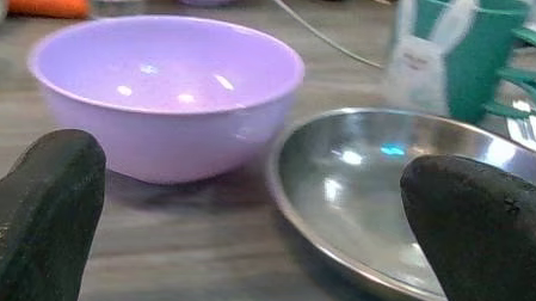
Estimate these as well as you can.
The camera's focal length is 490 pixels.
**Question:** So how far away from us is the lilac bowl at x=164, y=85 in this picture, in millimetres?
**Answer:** Roughly 311 mm.

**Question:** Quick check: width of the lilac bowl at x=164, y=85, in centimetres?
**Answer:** 12 cm, roughly.

